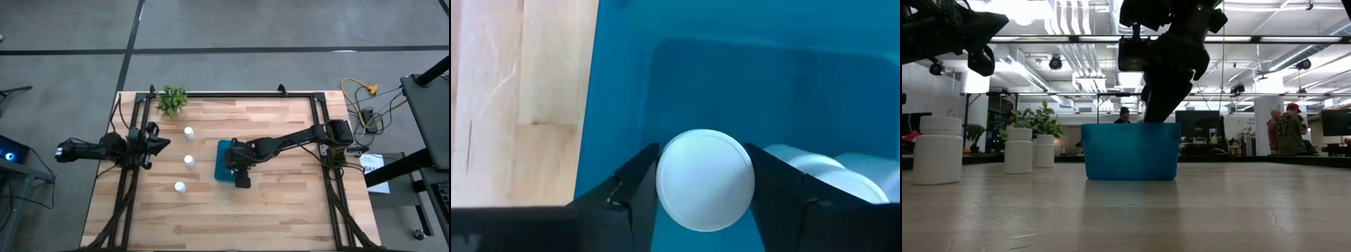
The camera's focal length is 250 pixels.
In the left-right direction, the white pill bottle at column 705, row 179 is displaced from the claw by 2 mm to the left.
The gap from the gripper tips to the cap at column 666, row 181 is around 27 mm.
